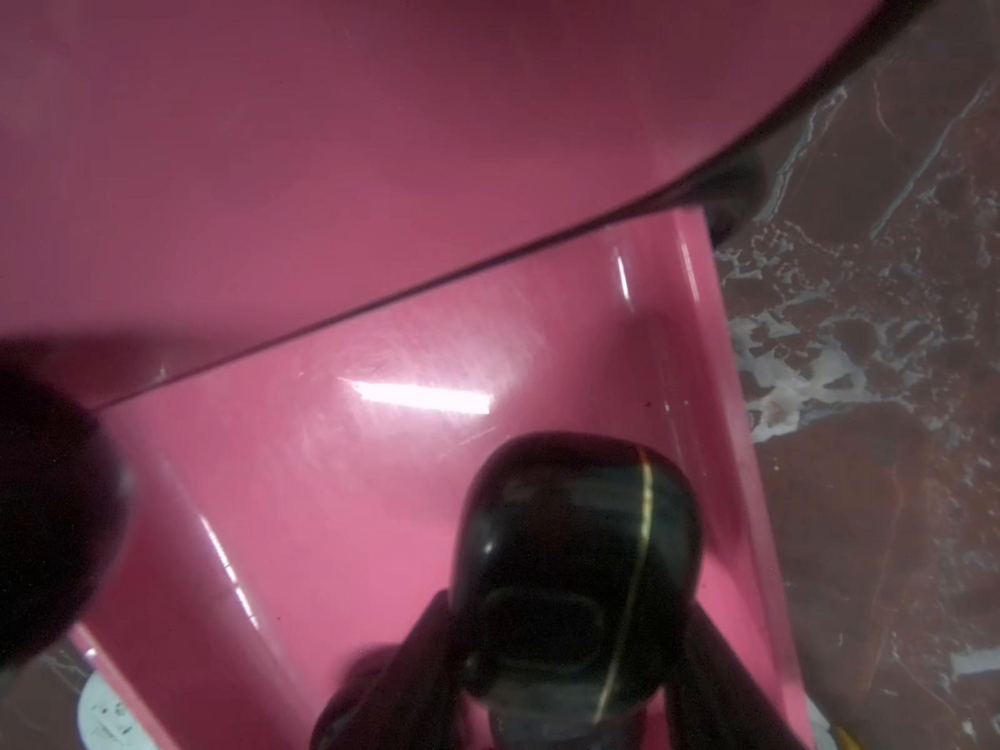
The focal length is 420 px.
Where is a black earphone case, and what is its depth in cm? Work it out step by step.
Pixel: (580, 551)
Endpoints: (452, 580), (688, 608)
Span in pixels = √((688 - 452)² + (608 - 580)²) = 238 px
Actual span ≈ 4.0 cm
Depth = focal length · actual span / span in pixels = 420 · 4.0 / 238 = 7.1 cm
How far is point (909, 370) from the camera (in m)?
0.165
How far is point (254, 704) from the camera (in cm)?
13.7
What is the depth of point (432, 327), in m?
0.113
